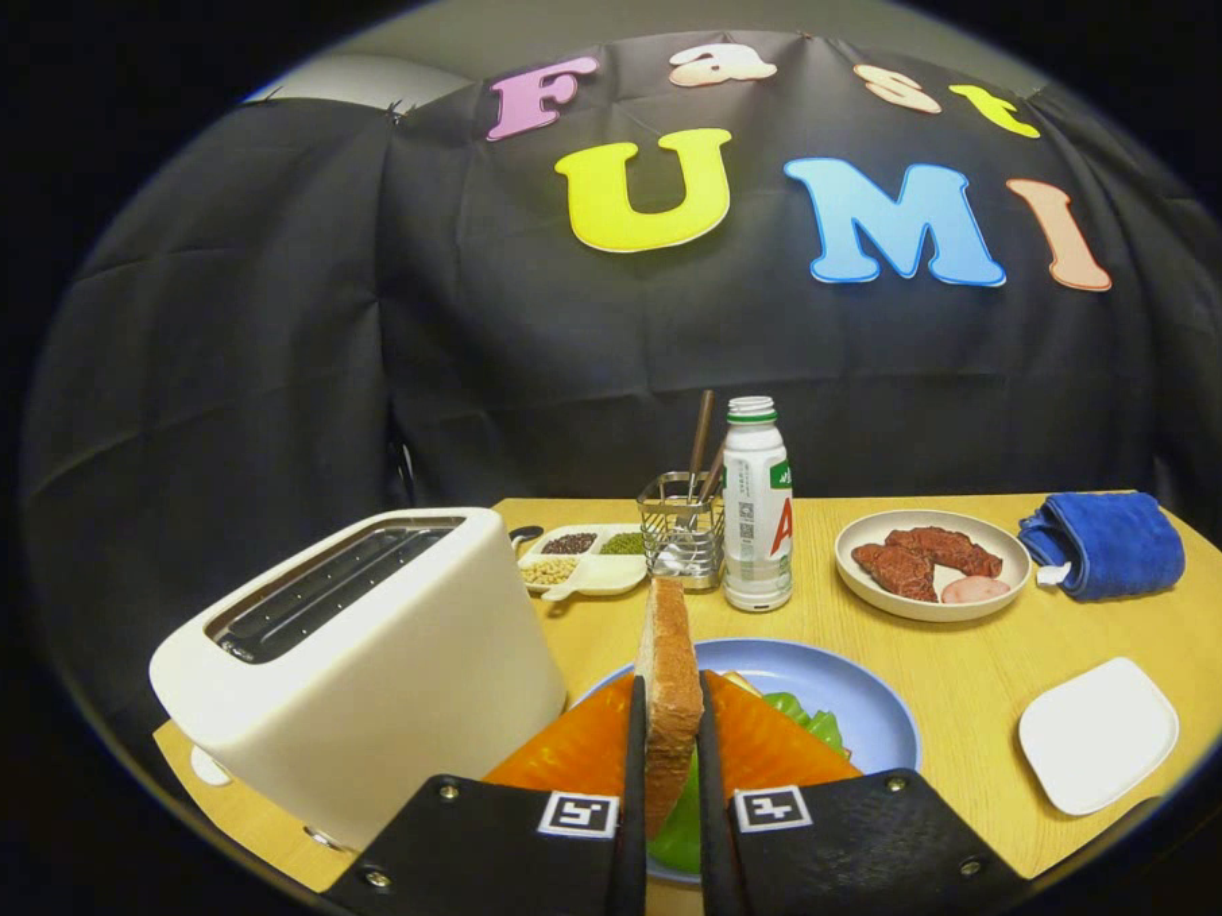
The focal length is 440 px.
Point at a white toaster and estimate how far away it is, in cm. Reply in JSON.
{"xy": [359, 679], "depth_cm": 10.7}
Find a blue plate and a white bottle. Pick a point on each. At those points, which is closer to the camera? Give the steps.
Blue plate: at (784, 665), depth ≈ 26.3 cm
White bottle: at (754, 456), depth ≈ 32.7 cm
Compare the depths: 26.3 < 32.7
Closer: blue plate
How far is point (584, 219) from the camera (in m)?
0.58
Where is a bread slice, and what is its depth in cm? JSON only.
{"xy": [664, 665], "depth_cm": 12.4}
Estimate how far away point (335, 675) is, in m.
0.10
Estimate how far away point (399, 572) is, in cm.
15.8
